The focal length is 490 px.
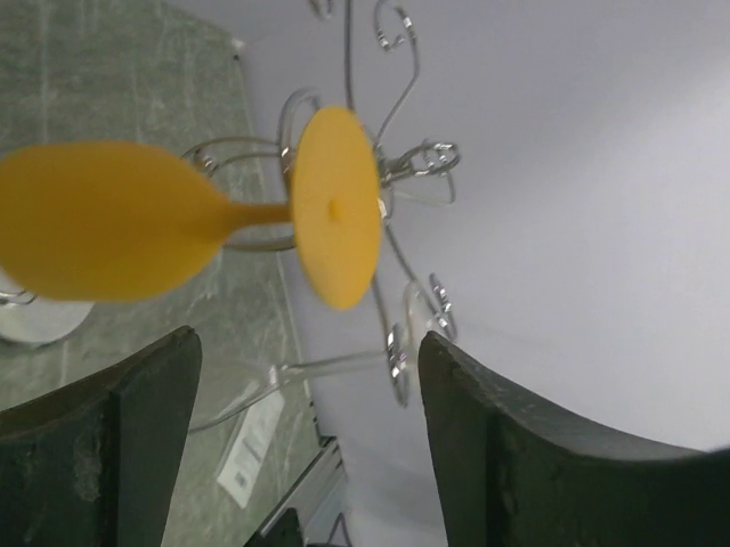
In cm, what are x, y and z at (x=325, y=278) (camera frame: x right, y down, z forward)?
(-1.3, 0.2, 16.5)

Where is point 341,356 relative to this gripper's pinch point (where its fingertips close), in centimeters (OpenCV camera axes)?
(-2.5, 12.6, 71.0)

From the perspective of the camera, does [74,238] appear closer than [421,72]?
Yes

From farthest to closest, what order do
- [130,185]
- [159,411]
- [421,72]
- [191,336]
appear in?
[421,72]
[130,185]
[191,336]
[159,411]

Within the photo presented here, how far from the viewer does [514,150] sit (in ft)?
2.344

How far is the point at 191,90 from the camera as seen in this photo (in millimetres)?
646

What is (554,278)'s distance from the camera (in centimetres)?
72.7

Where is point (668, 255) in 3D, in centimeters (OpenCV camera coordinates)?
(40.0, -2.3, 67.8)

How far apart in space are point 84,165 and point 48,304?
253 mm

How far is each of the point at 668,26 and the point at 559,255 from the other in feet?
1.020

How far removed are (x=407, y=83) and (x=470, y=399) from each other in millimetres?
721

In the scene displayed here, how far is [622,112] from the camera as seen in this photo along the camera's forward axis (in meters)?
0.667

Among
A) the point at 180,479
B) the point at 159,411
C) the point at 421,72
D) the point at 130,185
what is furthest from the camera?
the point at 421,72

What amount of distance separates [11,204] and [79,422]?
17.0 centimetres

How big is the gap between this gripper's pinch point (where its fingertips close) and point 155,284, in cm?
9.2

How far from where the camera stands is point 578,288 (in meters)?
0.720

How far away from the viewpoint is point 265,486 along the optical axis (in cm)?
66.8

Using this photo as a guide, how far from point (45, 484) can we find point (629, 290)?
0.752m

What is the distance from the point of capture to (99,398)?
8.4 cm

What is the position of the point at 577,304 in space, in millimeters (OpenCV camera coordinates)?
(301, 45, 723)

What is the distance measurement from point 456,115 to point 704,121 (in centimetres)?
30.5

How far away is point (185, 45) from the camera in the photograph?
64.7cm

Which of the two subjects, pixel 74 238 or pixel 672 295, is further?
pixel 672 295

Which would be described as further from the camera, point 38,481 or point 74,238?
point 74,238

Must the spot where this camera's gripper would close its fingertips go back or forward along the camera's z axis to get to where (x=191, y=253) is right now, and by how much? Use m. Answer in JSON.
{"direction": "forward", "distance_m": 0.047}

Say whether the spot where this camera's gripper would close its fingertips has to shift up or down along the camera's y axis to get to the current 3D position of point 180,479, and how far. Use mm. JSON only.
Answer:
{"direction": "down", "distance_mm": 208}

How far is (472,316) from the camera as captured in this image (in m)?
0.773
